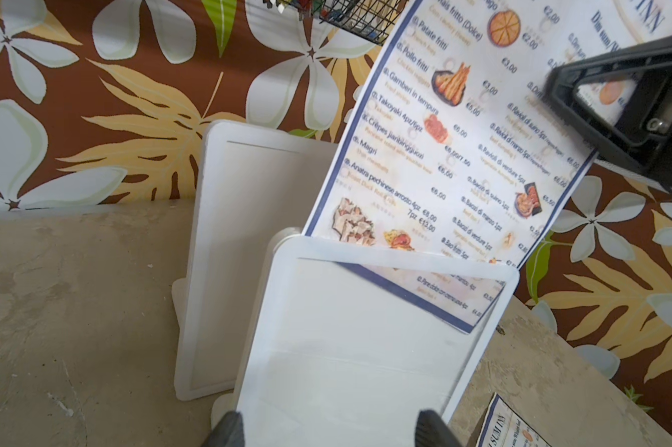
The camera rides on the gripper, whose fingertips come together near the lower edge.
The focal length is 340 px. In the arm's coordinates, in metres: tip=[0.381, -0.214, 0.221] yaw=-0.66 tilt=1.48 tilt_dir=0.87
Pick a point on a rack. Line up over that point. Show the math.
Rack: at (350, 385)
Where the gripper would land: below the picture
Offset right in the picture ≈ 0.038 m
Offset up in the picture ≈ 0.071 m
Picture right, in the arm's axes = (cos(yaw), sin(yaw)) = (cos(-0.66), sin(-0.66)) = (0.790, -0.613)
Picture up, in the arm's axes = (-sin(yaw), cos(yaw)) = (0.613, 0.790)
Move = offset right × picture right + offset up × picture up = 0.038 × (0.790, -0.613) + 0.071 × (0.613, 0.790) = (0.074, 0.033) m
Goal = tip + move = (0.381, -0.214) + (0.074, 0.033) = (0.455, -0.181) m
Distance to move = √(0.074² + 0.033²) = 0.081 m
Lined up before moving (within 0.02 m)? 0.081 ≥ 0.02, so no
